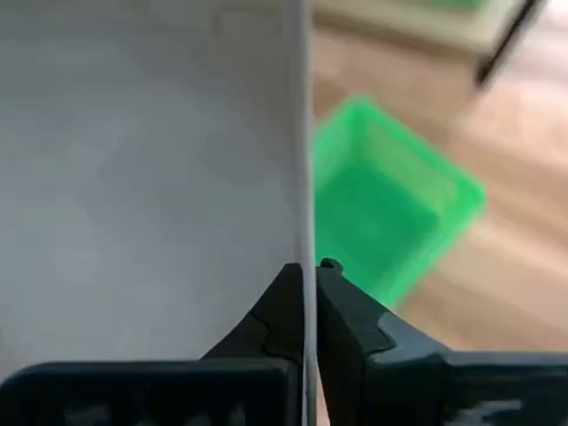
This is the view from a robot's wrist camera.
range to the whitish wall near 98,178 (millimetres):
182
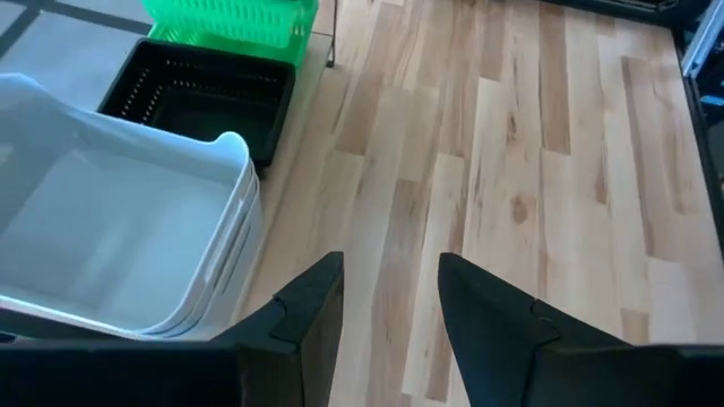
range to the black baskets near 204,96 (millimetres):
441
